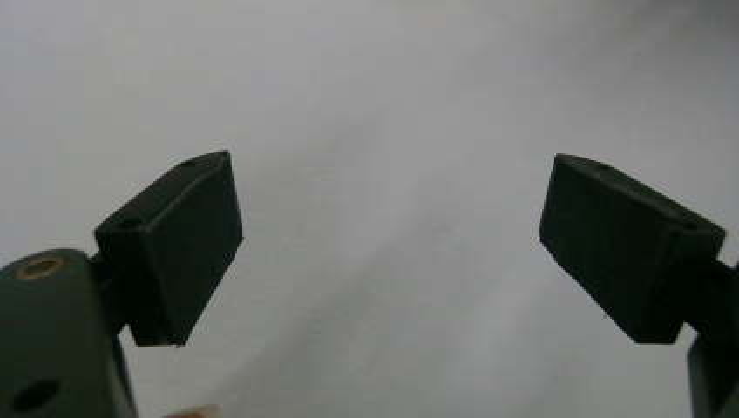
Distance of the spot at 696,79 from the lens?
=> Roughly 22.2 centimetres
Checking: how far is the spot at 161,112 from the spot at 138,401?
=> Roughly 13.9 centimetres
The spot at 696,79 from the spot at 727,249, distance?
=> Roughly 11.5 centimetres
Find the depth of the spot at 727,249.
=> Roughly 16.6 centimetres
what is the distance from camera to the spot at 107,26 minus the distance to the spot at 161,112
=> Roughly 3.4 centimetres
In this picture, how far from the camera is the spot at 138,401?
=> Roughly 13.0 centimetres
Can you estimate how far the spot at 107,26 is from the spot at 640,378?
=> Roughly 32.9 centimetres
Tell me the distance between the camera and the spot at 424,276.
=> Roughly 15.7 centimetres
